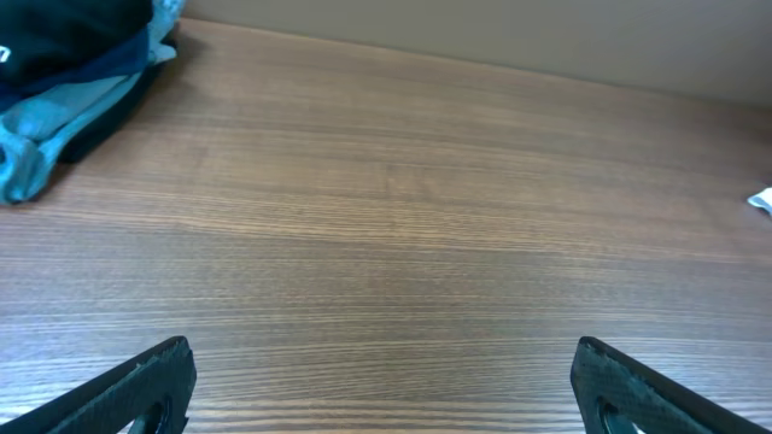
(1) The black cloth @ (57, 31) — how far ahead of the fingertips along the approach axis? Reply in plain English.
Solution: 237 mm along the approach axis.
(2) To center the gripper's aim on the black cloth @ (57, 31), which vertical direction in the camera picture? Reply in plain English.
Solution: Up, in its own frame.
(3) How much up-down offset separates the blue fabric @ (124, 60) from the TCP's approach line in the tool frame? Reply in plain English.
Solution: That's 46 mm up, gripper frame.
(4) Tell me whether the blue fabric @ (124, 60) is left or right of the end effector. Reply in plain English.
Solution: Easy: left.
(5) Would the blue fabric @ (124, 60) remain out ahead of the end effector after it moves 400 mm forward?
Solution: nope
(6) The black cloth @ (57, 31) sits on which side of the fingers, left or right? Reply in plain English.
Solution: Left, as far as I can tell.
